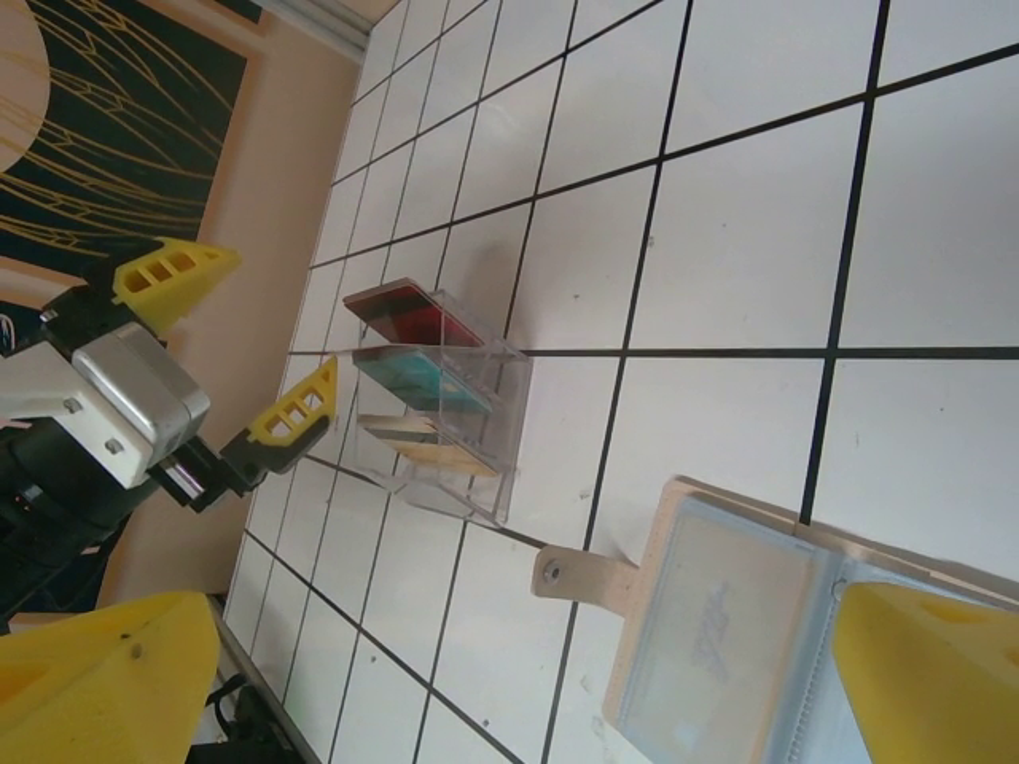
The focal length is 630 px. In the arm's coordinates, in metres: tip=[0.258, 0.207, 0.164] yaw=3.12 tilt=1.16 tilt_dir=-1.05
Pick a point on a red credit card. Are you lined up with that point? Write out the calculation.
Red credit card: pixel (402, 311)
Where the gripper would land if lowered vertically: (927, 646)
Error right in the image ≈ -0.191 m
Error up in the image ≈ 0.180 m
Image right, in the arm's axes = (cos(yaw), sin(yaw)) = (cos(3.12), sin(3.12)) = (-1.000, 0.022)
Image up, in the arm's axes = (-sin(yaw), cos(yaw)) = (-0.022, -1.000)
Move = error right × image right + error up × image up = -0.191 × (-1.000, 0.022) + 0.180 × (-0.022, -1.000) = (0.187, -0.184) m
New position = tip + move = (0.258, 0.207) + (0.187, -0.184) = (0.445, 0.023) m
Distance to move = √(0.187² + (-0.184)²) = 0.262 m
Lined up (within 0.02 m)? 0.262 ≥ 0.02, so no
